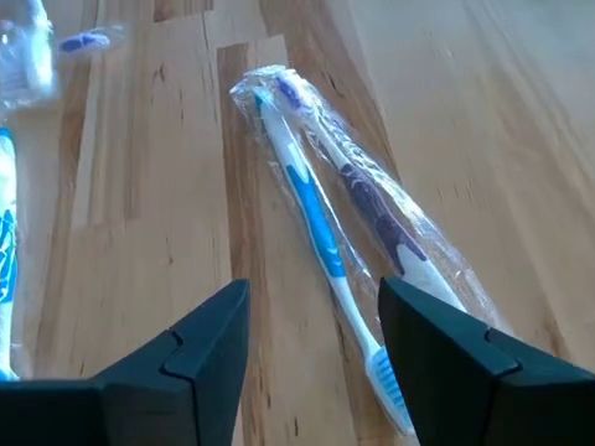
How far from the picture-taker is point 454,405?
71mm

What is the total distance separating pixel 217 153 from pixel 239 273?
0.072 metres

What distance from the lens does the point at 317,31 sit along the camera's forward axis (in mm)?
252

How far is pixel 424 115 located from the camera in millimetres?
215

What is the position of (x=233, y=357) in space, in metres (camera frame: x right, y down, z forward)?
(-0.013, 0.028, 0.083)

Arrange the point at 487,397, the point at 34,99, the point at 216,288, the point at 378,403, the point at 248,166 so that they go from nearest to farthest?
the point at 487,397 → the point at 378,403 → the point at 216,288 → the point at 248,166 → the point at 34,99

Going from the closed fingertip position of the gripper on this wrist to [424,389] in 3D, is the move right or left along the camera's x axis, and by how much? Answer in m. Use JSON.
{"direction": "right", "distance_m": 0.019}

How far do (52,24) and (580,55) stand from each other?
0.348 m

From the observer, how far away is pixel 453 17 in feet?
0.795

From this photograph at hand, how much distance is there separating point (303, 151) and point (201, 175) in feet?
0.185

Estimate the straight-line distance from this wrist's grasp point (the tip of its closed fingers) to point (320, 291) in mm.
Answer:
73

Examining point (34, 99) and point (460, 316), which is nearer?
point (460, 316)

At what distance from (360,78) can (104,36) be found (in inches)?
7.27

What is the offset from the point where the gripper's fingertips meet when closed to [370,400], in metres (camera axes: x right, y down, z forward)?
(0.022, 0.052, 0.051)

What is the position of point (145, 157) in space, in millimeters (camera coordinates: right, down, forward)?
(-87, -37, 227)

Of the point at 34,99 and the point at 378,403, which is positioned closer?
the point at 378,403

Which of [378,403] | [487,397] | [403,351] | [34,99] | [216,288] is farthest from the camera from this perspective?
[34,99]

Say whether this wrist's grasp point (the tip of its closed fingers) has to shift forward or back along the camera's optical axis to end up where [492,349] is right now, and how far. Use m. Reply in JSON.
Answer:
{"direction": "back", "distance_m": 0.043}

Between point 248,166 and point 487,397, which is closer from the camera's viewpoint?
point 487,397

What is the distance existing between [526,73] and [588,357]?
0.145 meters

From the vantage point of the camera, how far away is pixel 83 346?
0.184m

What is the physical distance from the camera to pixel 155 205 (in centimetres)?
21.2

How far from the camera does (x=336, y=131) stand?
0.680 feet

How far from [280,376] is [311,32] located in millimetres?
202

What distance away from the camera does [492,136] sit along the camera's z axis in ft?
0.670

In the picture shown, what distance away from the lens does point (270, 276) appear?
18.7cm

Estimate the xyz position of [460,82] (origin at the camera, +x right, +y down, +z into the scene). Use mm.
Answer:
(88, -76, 221)
